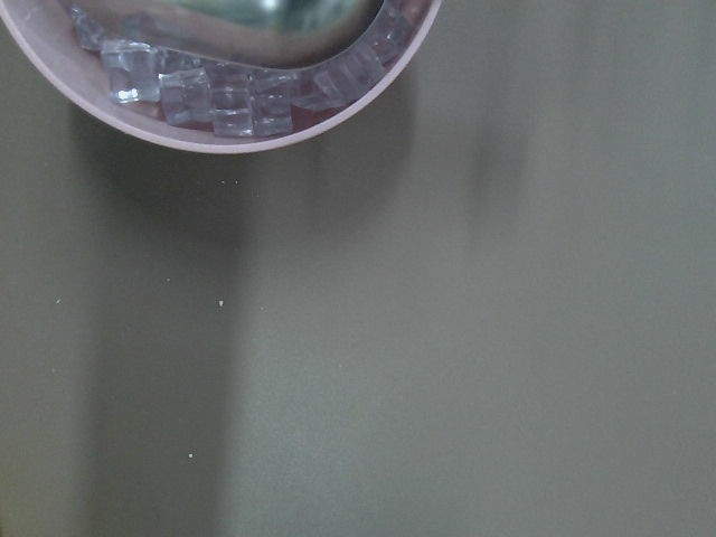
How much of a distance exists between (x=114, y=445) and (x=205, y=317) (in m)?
0.099

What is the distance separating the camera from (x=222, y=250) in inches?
12.44

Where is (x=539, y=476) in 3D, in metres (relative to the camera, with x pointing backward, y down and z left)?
(-0.335, 0.136, -0.117)

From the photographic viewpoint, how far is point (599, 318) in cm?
32.9

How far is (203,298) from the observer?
12.51 inches

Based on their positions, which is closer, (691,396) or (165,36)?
(165,36)

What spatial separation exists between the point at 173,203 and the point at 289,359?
0.119 m

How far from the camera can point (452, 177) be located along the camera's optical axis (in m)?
0.319

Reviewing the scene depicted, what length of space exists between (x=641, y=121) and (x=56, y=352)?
388 millimetres

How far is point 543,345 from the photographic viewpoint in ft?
1.079

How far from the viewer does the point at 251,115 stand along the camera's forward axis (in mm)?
264

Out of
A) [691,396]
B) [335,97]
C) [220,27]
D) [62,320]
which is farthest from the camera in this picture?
[691,396]

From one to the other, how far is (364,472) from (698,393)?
0.223 meters

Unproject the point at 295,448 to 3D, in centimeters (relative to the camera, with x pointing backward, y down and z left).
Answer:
(-32.7, 11.5, 4.0)

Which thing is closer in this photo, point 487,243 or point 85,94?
point 85,94

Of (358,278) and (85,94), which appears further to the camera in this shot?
(358,278)

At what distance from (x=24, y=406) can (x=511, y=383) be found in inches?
11.98

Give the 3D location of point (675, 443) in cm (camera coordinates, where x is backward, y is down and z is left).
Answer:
(-33.7, 11.6, -20.7)

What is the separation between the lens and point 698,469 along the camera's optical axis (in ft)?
1.114

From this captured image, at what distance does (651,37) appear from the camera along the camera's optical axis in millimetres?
317

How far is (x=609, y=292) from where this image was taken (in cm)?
32.8

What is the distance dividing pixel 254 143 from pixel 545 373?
0.759 ft

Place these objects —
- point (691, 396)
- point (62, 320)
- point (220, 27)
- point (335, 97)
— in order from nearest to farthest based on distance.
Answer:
point (220, 27), point (335, 97), point (62, 320), point (691, 396)
